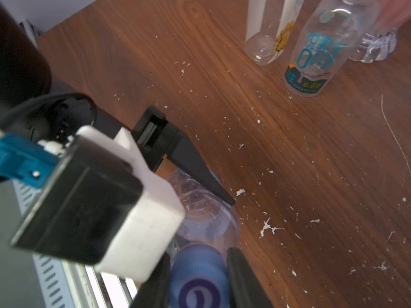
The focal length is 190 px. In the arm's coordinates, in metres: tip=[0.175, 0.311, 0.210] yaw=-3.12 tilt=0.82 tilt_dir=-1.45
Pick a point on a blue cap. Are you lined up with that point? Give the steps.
Blue cap: pixel (198, 288)
Where the gripper would land if it went straight down: (191, 260)
Offset right in the image ≈ 0.005 m
Offset up in the image ≈ -0.005 m
Image right, in the arm's axes = (cos(yaw), sin(yaw)) = (cos(-3.12), sin(-3.12)) = (-1.000, -0.022)
Image up, in the arm's axes = (-sin(yaw), cos(yaw)) = (0.022, -1.000)
Move = offset right × image right + offset up × image up = 0.005 × (-1.000, -0.022) + (-0.005) × (0.022, -1.000) = (-0.005, 0.005) m
New position = tip + move = (0.175, 0.311) + (-0.005, 0.005) = (0.170, 0.316) m
Length of the move = √((-0.005)² + 0.005²) = 0.007 m
Lined up (within 0.02 m)? 0.007 < 0.02, so yes
